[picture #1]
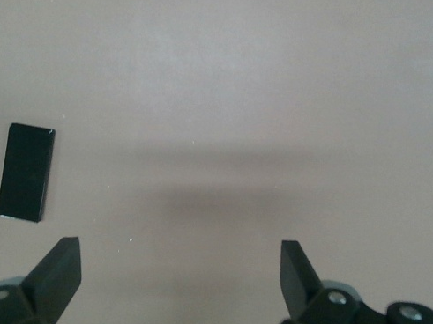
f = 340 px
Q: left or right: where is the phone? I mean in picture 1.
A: Left
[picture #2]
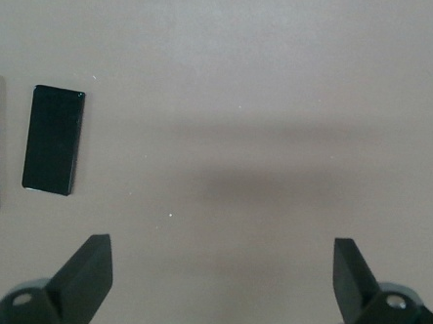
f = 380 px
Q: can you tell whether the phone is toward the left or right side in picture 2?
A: Left
